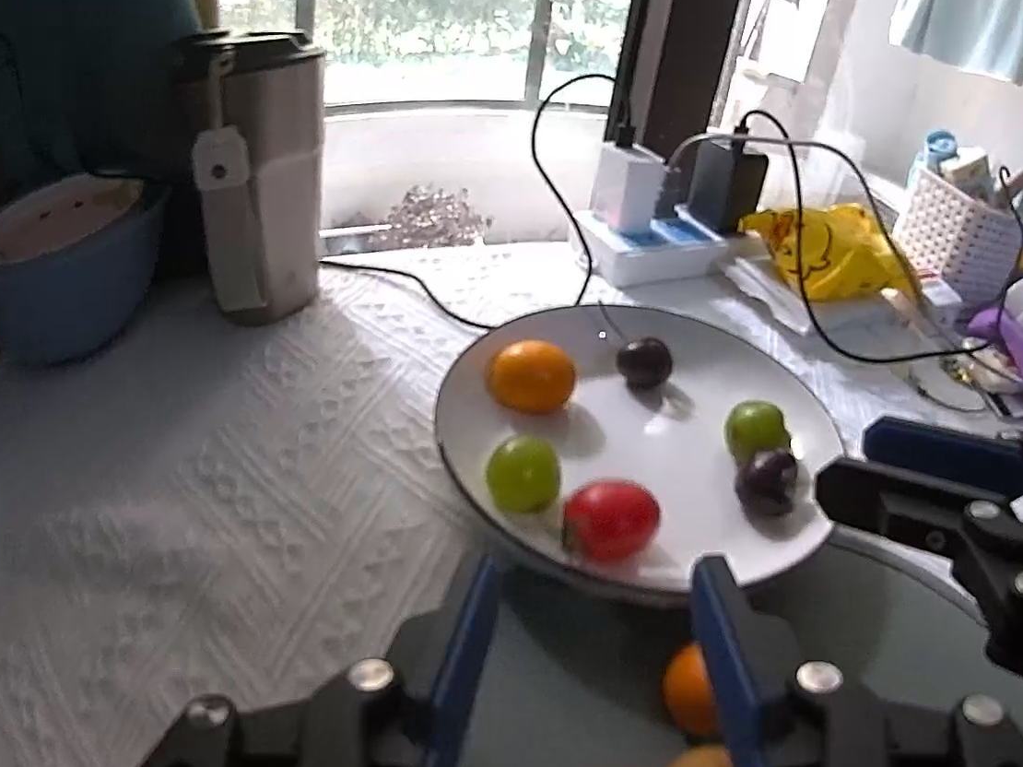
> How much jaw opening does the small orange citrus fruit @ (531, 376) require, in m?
Close to 0.041 meters.
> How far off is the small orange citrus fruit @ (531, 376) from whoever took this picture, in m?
Close to 0.246 meters.
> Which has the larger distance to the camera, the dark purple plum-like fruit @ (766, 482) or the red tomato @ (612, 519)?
The dark purple plum-like fruit is farther.
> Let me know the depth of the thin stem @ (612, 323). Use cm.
Depth: 29.6 centimeters.
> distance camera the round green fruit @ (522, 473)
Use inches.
Depth: 8.0 inches.
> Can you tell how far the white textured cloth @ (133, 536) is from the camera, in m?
Estimated at 0.173 meters.
